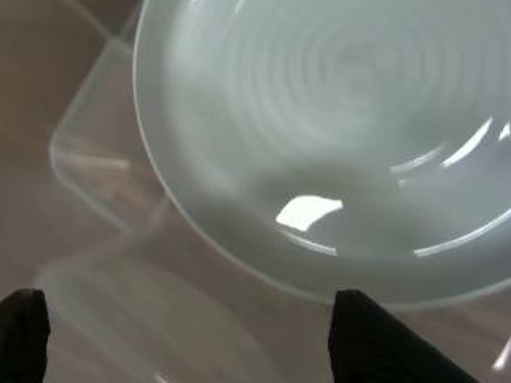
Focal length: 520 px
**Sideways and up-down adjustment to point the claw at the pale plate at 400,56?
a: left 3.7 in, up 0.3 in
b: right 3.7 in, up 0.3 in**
b

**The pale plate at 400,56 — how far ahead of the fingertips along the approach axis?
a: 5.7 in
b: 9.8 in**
a

